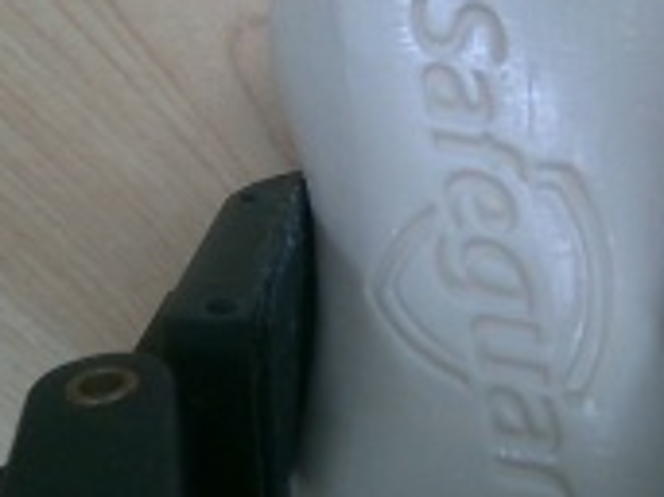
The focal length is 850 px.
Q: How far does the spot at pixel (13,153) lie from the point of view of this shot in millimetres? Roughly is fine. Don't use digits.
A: One hundred twenty millimetres.
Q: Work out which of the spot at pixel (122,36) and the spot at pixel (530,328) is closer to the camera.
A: The spot at pixel (530,328).
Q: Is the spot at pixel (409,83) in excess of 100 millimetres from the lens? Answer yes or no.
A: No.
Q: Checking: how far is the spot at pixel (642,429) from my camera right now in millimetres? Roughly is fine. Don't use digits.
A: Seventy-four millimetres.
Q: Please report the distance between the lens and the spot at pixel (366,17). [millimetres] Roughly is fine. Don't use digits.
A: Seventy-eight millimetres.
